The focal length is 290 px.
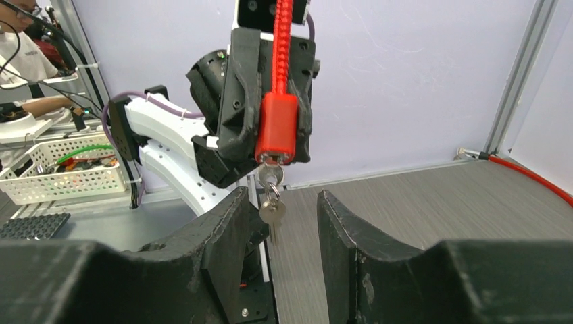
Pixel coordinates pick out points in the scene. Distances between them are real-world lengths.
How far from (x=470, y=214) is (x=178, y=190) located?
60.4 centimetres

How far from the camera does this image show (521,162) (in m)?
0.813

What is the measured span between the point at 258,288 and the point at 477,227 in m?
0.463

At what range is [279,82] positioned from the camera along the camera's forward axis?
0.494 ft

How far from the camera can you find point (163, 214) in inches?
26.93

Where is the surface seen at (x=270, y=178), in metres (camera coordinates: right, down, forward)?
(-0.009, 0.008, 0.151)

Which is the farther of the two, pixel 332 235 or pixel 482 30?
pixel 482 30

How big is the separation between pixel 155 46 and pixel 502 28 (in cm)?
80.9

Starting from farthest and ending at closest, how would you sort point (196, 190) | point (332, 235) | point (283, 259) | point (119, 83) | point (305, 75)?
point (119, 83)
point (283, 259)
point (196, 190)
point (305, 75)
point (332, 235)

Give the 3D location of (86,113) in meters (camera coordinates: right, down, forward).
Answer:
(-0.740, -0.183, 1.060)

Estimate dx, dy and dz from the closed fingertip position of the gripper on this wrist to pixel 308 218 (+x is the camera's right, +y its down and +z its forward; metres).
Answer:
(0.048, 0.107, 0.503)

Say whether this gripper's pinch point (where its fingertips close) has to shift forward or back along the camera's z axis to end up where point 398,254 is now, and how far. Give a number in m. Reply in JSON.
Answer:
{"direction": "back", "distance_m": 0.081}

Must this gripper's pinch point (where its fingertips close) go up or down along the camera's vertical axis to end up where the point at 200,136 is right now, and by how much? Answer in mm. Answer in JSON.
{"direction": "up", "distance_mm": 51}

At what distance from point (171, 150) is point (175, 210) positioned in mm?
265

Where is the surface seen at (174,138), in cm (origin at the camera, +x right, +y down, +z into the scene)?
(-15.8, -3.5, 40.7)

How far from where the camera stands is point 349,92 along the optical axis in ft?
2.387

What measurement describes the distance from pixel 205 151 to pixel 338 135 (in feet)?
1.637

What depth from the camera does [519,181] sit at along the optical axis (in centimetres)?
72.6

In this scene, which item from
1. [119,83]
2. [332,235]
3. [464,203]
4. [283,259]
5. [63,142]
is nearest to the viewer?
[332,235]

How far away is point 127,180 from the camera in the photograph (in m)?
0.720

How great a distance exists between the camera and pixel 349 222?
0.098m

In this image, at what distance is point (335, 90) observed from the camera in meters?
0.720

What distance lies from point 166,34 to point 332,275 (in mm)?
628

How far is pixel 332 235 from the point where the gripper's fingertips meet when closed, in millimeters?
58

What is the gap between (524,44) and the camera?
73.0cm

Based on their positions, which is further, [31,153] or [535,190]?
[31,153]

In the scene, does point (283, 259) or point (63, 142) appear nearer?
point (283, 259)
